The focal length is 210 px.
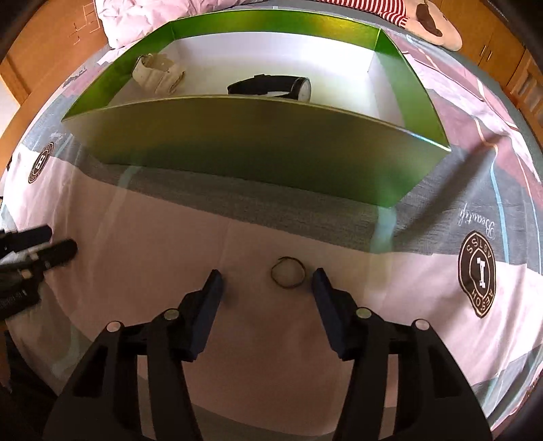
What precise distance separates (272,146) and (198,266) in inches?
3.31

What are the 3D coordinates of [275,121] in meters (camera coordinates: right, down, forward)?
(0.004, -0.045, 0.087)

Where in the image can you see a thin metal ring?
(287, 272)

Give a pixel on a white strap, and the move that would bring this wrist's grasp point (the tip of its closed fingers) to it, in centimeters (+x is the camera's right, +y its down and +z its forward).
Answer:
[157, 73], offset (-10.9, -18.2, 1.6)

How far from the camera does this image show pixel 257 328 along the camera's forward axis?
111 mm

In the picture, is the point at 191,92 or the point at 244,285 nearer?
the point at 244,285

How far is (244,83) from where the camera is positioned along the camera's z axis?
16.1 centimetres

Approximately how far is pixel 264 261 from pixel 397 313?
9.7 cm

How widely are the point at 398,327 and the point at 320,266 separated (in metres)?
0.063

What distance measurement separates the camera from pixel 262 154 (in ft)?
0.372

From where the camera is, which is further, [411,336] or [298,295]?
[298,295]

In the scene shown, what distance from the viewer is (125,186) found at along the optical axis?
14.8 cm

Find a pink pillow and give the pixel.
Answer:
(163, 13)

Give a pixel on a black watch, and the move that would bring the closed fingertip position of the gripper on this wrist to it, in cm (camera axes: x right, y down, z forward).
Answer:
(271, 86), offset (0.2, -16.4, 3.9)

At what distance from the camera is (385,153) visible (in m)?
0.087

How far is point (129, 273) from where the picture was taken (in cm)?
12.3

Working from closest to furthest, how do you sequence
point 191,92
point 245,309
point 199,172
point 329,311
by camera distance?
point 329,311 → point 245,309 → point 199,172 → point 191,92

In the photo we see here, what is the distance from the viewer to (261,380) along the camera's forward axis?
0.326ft

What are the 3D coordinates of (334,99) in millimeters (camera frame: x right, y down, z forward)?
(66, -121, 176)

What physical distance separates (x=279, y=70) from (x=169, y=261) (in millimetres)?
226

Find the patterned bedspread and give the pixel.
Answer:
(441, 210)

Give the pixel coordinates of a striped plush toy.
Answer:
[431, 24]

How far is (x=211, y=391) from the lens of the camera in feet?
0.315
